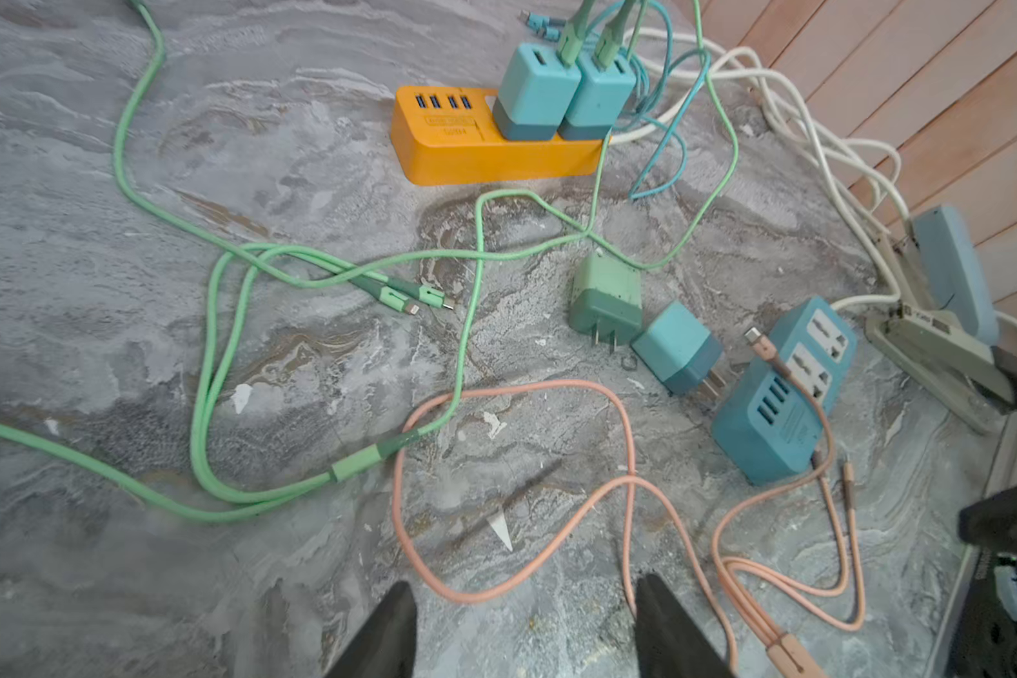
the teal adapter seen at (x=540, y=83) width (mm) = 42
